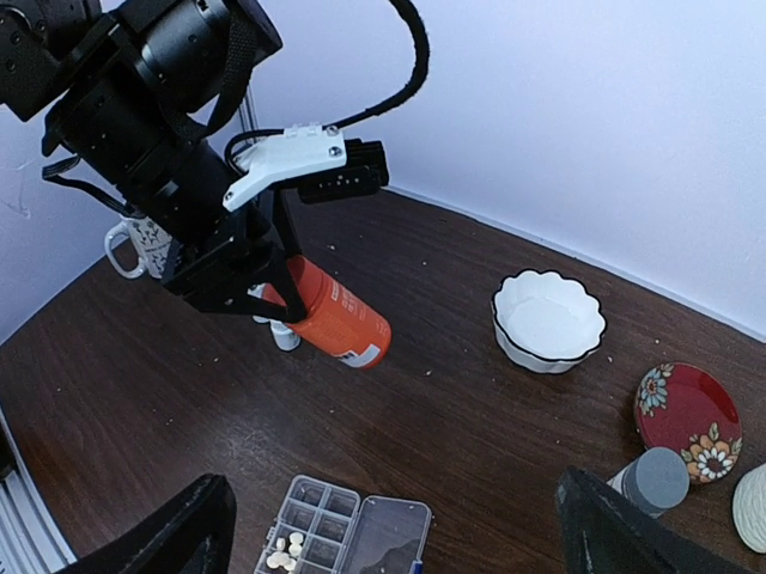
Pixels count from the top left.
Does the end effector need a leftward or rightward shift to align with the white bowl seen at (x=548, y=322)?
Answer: right
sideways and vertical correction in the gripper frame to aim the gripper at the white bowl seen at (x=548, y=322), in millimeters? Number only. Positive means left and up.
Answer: -193, -144
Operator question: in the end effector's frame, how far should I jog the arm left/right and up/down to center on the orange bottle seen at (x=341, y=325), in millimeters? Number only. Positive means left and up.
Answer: 39, -69
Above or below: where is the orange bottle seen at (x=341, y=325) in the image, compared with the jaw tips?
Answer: above
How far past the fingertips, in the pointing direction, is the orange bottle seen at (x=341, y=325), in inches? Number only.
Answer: 8.3
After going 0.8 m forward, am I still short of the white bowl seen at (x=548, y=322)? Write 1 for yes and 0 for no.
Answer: 0
